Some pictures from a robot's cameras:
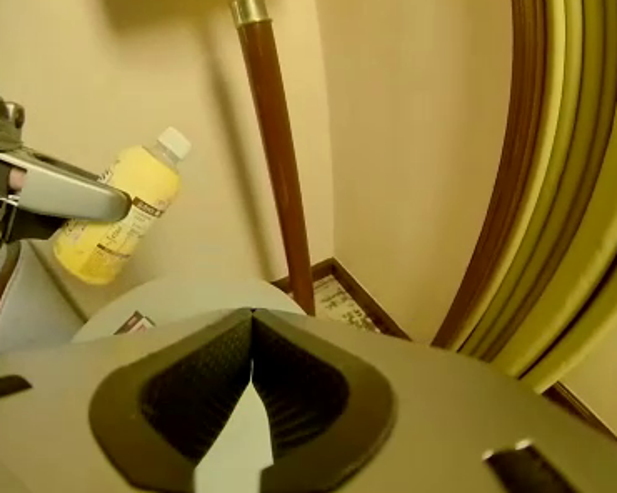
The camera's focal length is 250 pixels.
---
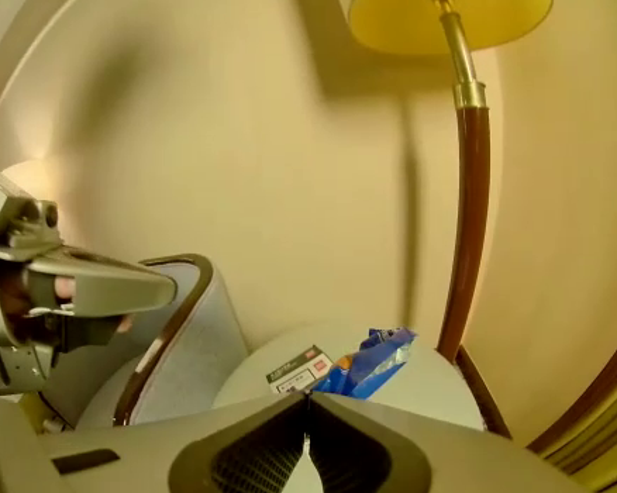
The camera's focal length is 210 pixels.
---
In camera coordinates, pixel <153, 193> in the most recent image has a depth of 28 inches.
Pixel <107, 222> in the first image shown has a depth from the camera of 6 inches.
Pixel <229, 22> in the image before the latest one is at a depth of 19 inches.
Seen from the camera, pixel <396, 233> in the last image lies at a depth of 28 inches.
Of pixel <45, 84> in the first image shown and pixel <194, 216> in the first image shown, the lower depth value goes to pixel <45, 84> in the first image shown.
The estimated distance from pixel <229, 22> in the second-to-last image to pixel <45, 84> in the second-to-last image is 21 inches.
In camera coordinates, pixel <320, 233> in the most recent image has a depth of 29 inches.
